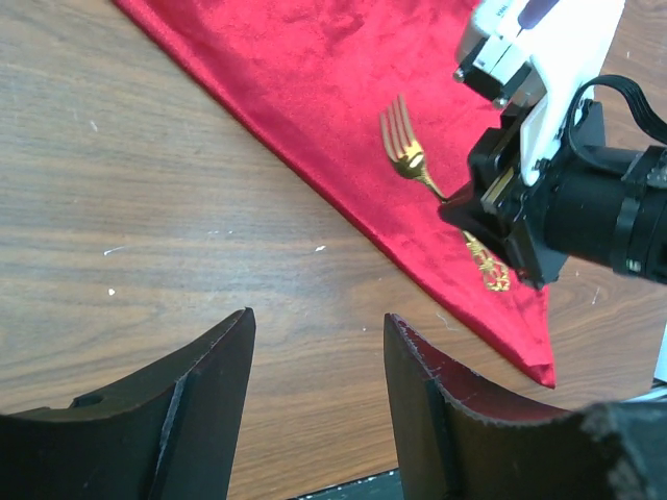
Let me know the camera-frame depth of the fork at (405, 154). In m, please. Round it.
Approx. 0.28 metres.
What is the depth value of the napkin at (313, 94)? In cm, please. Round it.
Approx. 30 centimetres.
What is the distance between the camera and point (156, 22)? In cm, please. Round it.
Approx. 24 centimetres.
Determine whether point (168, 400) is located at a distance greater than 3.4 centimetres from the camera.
Yep.
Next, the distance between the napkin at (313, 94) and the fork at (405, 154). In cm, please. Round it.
Approx. 8 centimetres.
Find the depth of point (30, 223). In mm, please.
Approx. 235 millimetres.
